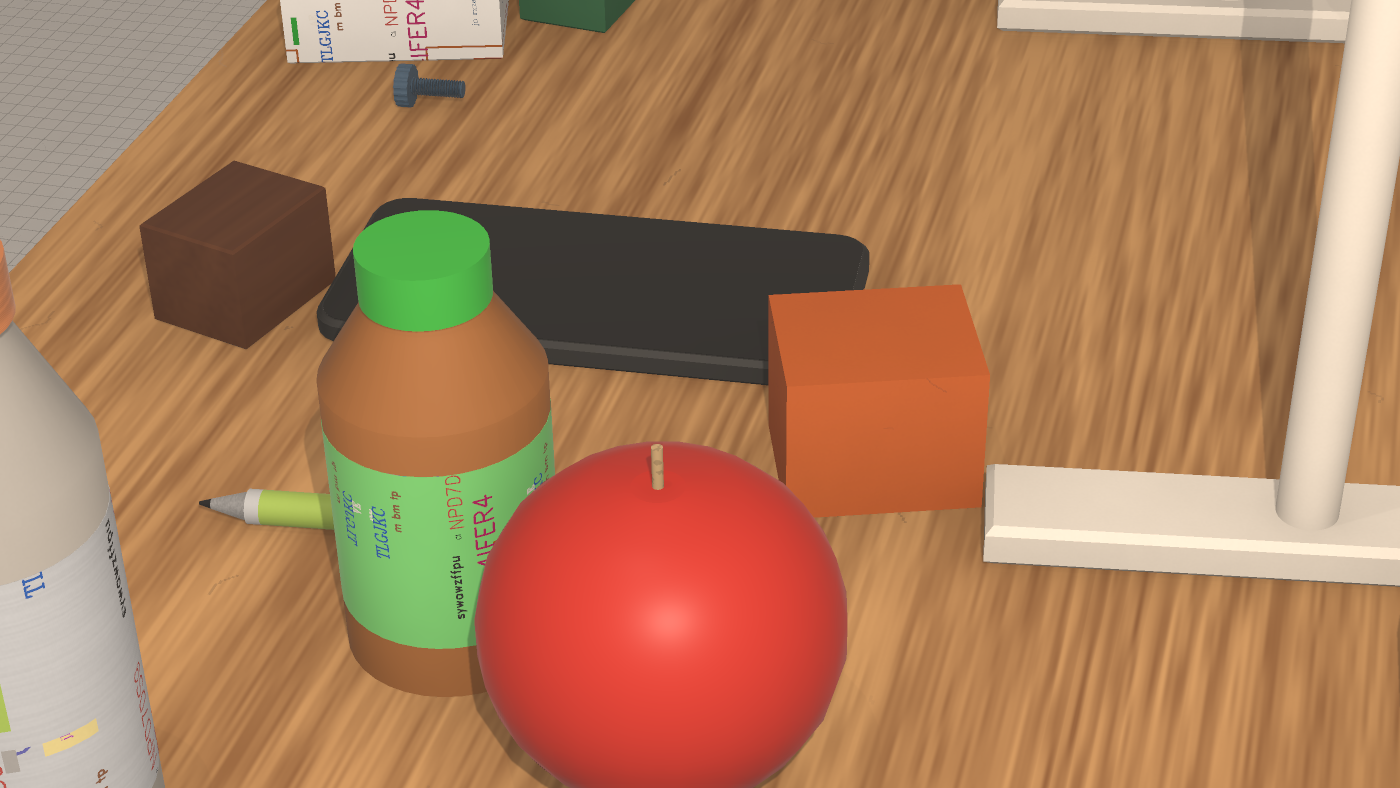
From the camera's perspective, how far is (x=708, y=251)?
73.0cm

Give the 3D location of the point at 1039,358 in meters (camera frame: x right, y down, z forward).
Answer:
(0.096, -0.010, 0.695)

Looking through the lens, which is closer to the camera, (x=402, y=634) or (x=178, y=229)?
(x=402, y=634)

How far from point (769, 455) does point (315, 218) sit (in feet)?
0.518

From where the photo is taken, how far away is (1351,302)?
57.1cm

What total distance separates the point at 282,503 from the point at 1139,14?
1.244 ft

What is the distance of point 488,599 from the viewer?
1.726 ft

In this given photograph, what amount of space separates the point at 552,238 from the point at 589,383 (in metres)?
0.067

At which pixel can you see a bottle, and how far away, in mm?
(427, 445), 539 mm

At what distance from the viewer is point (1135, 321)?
0.710 meters

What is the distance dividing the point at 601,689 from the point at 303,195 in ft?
0.838

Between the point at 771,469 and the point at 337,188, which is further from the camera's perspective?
the point at 337,188

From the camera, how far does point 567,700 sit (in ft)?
1.669

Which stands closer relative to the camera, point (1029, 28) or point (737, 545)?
point (737, 545)

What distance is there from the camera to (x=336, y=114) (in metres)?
0.821

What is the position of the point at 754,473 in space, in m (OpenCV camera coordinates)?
(0.012, 0.017, 0.534)

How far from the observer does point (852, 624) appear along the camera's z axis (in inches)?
23.63

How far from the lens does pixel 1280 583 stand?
2.005ft

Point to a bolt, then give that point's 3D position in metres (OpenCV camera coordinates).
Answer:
(421,86), at (-0.093, -0.103, 0.819)
